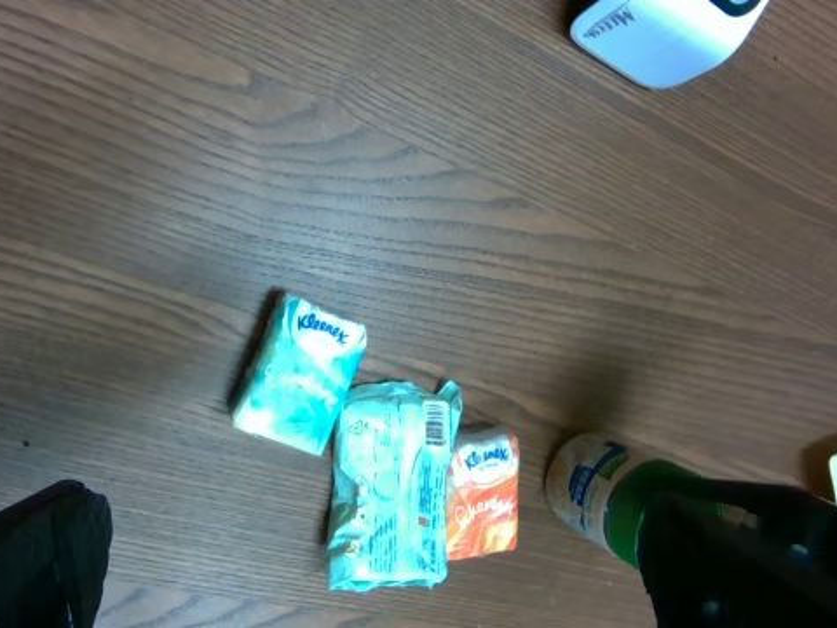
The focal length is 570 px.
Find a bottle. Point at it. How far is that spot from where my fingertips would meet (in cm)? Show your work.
Where the fingertips would meet: at (362, 515), depth ≈ 9.5 cm
Bottle: at (604, 478), depth ≈ 33.0 cm
Ahead = object depth - fingertip depth = 33.0 - 9.5 = 23.5 cm
Right of the fingertips ≈ 13.9 cm
Down from the fingertips ≈ 6.3 cm
Total distance = sqrt(ahead^2 + right^2 + down^2) = sqrt(23.5^2 + 13.9^2 + 6.3^2) = 28.0 cm
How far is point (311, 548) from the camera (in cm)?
34.0
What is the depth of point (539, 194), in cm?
36.6
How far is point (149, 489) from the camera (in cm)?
30.5
